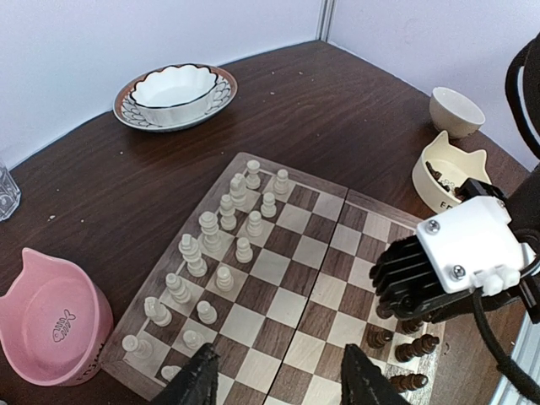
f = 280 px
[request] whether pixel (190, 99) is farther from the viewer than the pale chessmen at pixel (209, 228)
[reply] Yes
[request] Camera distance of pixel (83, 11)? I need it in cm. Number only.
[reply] 30.1
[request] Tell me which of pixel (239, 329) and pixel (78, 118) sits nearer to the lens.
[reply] pixel (239, 329)
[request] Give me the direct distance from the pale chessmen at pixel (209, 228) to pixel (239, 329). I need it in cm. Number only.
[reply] 9.0
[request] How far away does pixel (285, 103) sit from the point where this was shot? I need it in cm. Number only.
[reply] 47.1
